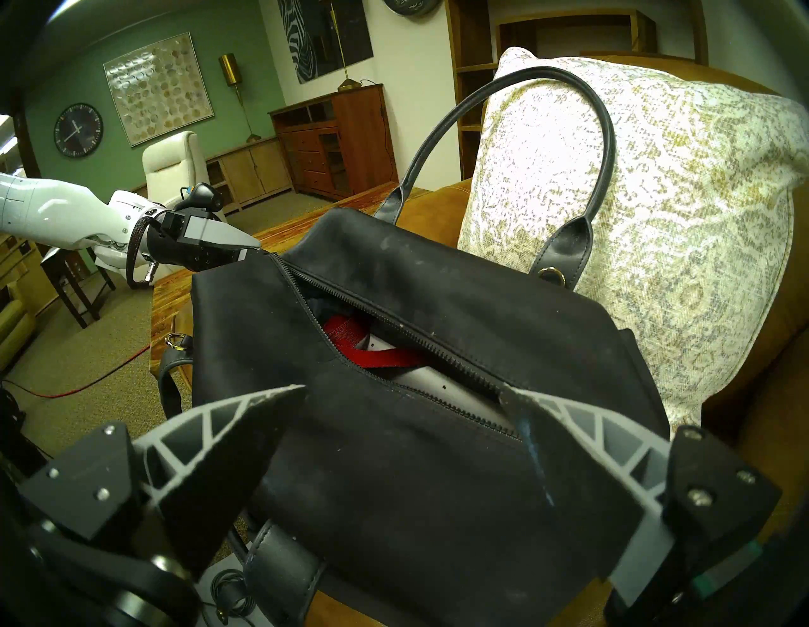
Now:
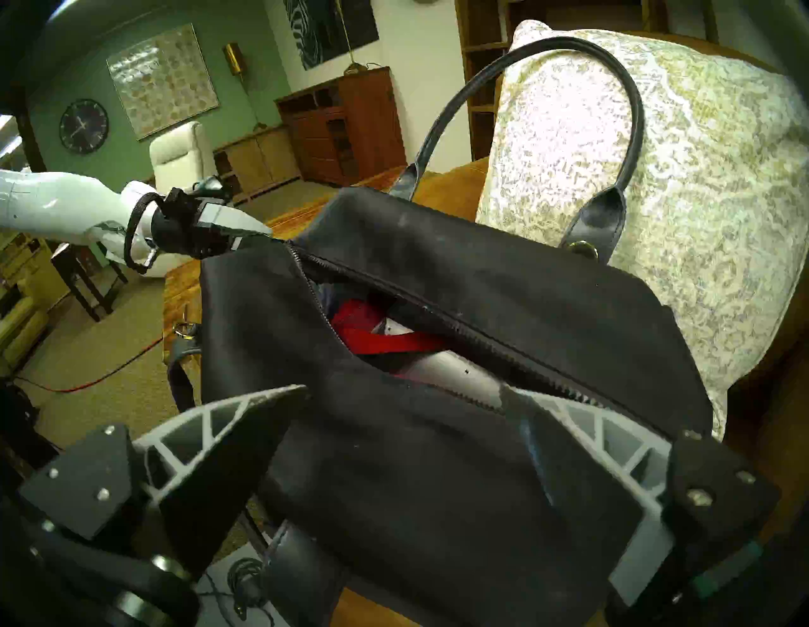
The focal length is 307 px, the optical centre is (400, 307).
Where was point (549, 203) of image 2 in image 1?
[525, 228]
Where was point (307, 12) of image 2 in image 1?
[304, 27]
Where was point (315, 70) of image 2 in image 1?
[310, 85]
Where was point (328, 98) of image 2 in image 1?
[322, 112]
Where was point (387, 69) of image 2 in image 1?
[381, 86]
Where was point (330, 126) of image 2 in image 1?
[323, 140]
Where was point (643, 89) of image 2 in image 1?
[617, 120]
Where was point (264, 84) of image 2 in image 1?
[259, 96]
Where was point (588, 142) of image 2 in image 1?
[562, 171]
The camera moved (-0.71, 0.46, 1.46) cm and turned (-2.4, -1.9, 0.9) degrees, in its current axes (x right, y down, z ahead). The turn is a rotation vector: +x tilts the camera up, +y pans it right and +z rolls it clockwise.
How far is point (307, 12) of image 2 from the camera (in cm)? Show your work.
In image 1: (304, 27)
Lens distortion: too large to triangulate
Depth ≈ 248.1 cm
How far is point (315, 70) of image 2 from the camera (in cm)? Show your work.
In image 1: (310, 85)
Lens distortion: too large to triangulate
Depth ≈ 296.2 cm
